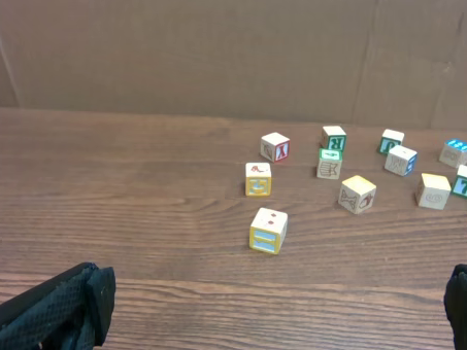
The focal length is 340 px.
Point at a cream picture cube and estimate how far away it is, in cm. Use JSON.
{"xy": [434, 188], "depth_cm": 39.5}
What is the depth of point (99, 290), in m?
0.088
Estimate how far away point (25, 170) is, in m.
0.436
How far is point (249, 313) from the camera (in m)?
0.272
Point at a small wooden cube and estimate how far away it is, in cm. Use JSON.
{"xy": [359, 189], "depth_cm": 38.3}
